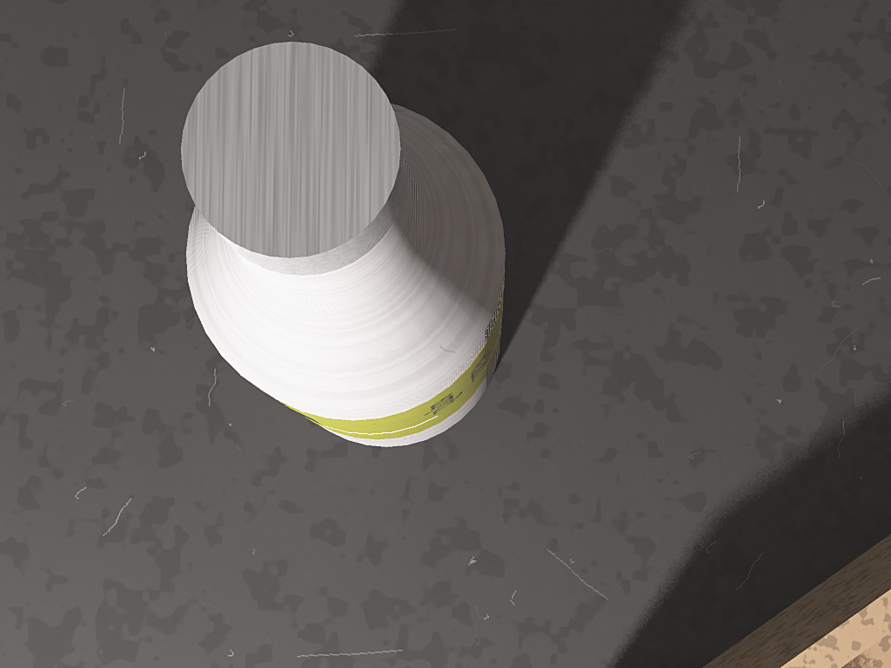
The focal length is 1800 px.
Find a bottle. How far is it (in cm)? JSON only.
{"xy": [341, 246], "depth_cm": 24.4}
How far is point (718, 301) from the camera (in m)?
0.473
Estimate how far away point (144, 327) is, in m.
0.476
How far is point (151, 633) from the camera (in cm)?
46.7
